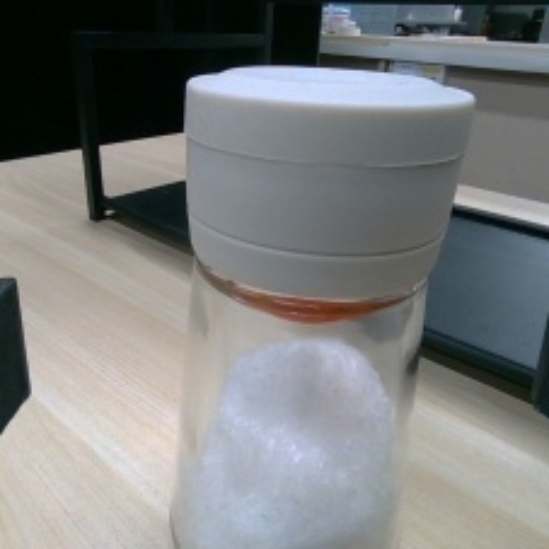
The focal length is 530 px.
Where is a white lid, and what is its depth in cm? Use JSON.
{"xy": [327, 146], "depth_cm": 8.7}
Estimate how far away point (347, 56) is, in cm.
183.1
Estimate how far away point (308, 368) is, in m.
0.106
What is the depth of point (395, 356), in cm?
11.1
